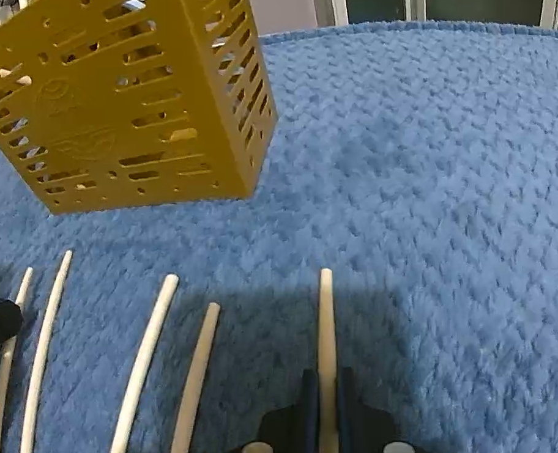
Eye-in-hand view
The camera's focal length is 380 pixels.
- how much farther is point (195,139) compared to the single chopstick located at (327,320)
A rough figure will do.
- approximately 3 centimetres
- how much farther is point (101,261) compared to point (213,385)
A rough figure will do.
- approximately 6 centimetres
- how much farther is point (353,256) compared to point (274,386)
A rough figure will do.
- approximately 3 centimetres
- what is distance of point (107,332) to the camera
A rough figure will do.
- approximately 16 centimetres
